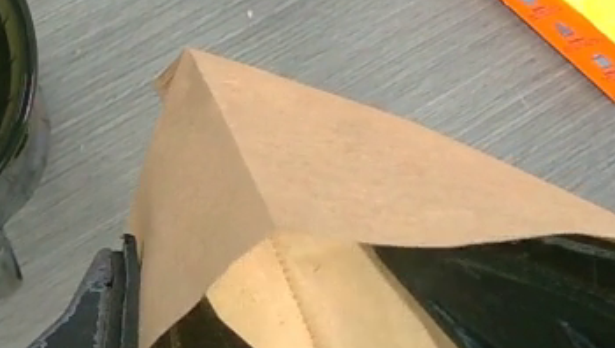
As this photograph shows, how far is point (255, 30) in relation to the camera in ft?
1.335

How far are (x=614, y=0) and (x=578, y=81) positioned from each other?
0.054 meters

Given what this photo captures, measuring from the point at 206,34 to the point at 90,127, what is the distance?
0.079 m

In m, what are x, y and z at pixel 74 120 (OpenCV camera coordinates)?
(-0.119, -0.028, 0.374)

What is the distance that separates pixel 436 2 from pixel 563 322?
1.082ft

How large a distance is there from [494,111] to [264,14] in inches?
5.48

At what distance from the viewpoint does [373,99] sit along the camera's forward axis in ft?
1.399

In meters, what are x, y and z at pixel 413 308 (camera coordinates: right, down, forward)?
(0.020, 0.026, 0.156)

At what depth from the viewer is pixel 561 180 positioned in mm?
456

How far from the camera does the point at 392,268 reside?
155mm

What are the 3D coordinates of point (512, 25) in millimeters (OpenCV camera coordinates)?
(111, -83, 454)

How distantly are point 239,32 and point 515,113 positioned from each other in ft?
0.529

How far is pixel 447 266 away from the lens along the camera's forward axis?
0.145 meters

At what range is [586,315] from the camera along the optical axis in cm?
13.0

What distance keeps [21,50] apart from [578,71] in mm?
346

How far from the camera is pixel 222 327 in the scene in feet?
0.338

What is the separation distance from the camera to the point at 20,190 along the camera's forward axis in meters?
0.342

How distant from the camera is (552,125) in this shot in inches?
17.99
